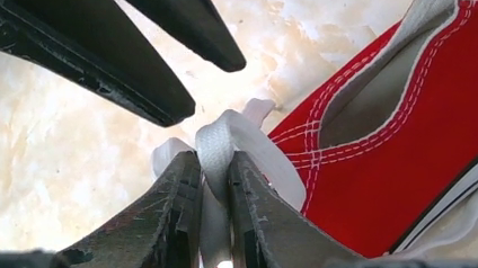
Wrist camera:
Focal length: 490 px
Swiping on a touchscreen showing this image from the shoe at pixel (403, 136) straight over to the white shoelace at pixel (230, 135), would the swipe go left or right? left
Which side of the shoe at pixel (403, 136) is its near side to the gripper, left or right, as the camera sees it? left
